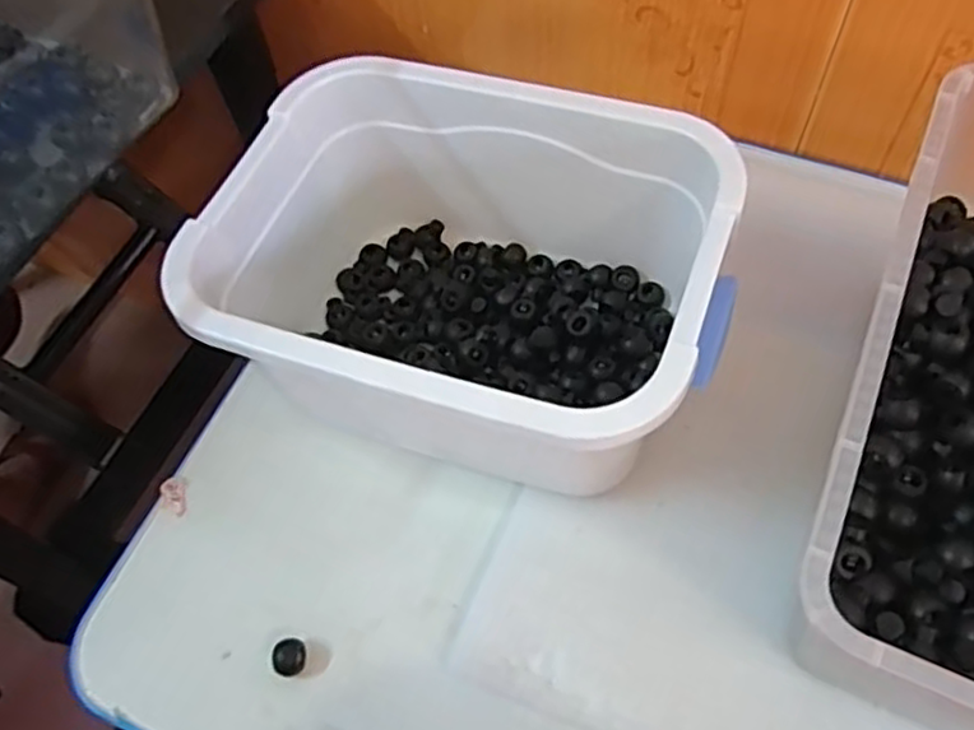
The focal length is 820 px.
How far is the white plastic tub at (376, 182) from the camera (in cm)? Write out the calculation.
Endpoints: (184, 226), (695, 372)
True size ≈ 28.7 cm
Size in pixels = √((695 - 184)² + (372 - 226)²) = 531 px
Distance from the camera = focal length × true size / size in pixels = 820 × 28.7 / 531 = 44.3 cm
